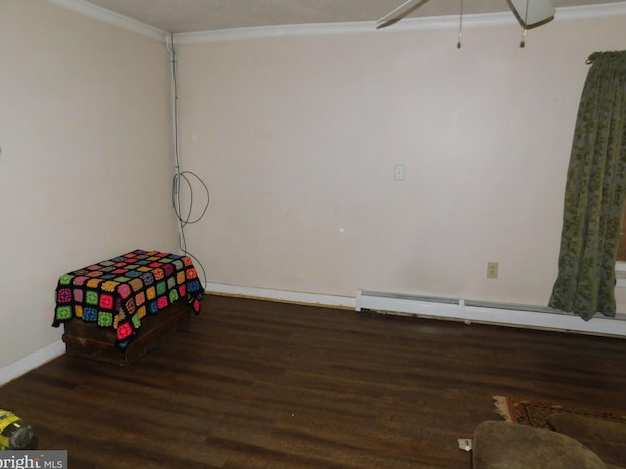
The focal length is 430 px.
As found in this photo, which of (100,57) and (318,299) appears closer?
(100,57)

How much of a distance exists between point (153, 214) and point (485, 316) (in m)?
2.82

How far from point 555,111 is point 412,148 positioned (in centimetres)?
101

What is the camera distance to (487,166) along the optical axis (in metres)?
3.24

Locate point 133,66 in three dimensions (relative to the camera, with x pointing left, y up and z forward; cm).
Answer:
(137, 129, 330)

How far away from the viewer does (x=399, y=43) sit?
324 cm

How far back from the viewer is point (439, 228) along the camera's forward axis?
3413 millimetres

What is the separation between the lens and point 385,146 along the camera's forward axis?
3.41 m

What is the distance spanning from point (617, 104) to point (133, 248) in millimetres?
3596

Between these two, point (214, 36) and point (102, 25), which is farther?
point (214, 36)

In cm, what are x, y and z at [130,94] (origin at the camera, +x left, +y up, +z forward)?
(140, 107, 331)

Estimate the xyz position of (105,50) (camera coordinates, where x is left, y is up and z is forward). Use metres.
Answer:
(1.45, 1.29, 3.02)

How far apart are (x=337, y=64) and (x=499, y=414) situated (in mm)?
2662

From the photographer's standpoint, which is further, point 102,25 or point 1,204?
point 102,25

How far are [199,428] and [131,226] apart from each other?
1855mm

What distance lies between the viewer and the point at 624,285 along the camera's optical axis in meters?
3.11

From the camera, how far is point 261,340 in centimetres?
309

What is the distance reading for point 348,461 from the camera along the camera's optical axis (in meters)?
1.94

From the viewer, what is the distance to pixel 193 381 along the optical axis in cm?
257

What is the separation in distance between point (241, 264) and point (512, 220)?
90.1 inches

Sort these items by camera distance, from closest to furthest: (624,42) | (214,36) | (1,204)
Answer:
(1,204) < (624,42) < (214,36)

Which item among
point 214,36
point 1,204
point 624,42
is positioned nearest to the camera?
point 1,204

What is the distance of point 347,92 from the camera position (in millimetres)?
3414
